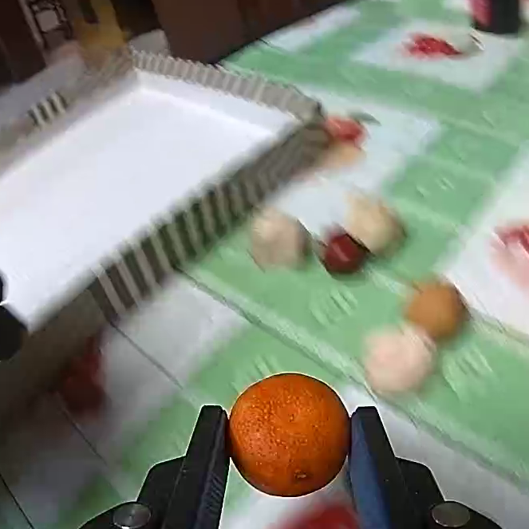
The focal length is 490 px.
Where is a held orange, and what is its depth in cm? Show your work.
Position in the image: (289, 433)
Endpoints: (289, 373), (289, 497)
Size in pixels = 497 - 373 = 124 px
True size ≈ 3.1 cm
Distance from the camera = focal length × true size / size in pixels = 490 × 3.1 / 124 = 12.2 cm
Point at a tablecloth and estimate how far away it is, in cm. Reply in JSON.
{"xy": [435, 226], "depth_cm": 25.7}
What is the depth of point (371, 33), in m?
0.458
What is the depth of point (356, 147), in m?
0.319
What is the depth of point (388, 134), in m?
0.323
